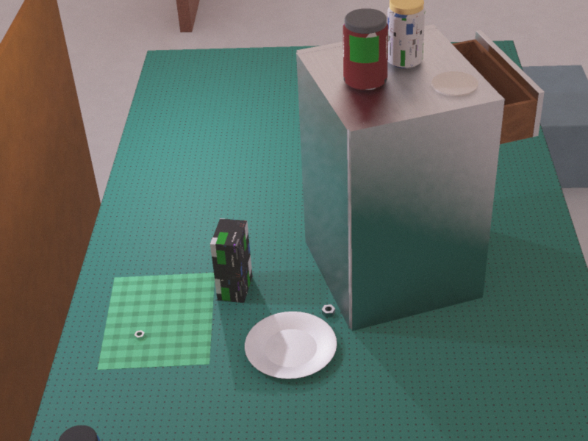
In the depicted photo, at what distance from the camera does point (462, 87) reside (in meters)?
1.834

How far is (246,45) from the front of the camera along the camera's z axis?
4.779 m

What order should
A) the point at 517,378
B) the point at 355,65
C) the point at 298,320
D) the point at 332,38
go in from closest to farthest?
the point at 355,65
the point at 517,378
the point at 298,320
the point at 332,38

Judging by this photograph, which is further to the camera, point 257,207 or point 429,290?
point 257,207

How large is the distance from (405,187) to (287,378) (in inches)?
18.09

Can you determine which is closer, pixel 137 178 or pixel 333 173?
pixel 333 173

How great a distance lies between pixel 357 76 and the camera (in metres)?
1.828

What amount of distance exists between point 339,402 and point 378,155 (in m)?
0.507

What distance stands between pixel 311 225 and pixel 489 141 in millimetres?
516

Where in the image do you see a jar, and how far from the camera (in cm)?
(365, 48), 178.6 cm

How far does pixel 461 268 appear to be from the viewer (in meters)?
2.044

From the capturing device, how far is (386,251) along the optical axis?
76.65 inches

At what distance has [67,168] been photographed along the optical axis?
309.4 cm

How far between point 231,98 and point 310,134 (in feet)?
2.876

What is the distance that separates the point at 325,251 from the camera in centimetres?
211.7

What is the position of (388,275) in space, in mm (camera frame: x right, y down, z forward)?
(199, 117, 1991)

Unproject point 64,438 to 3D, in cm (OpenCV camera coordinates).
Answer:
(-41.6, 39.5, 171.3)

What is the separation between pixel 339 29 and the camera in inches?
192.03
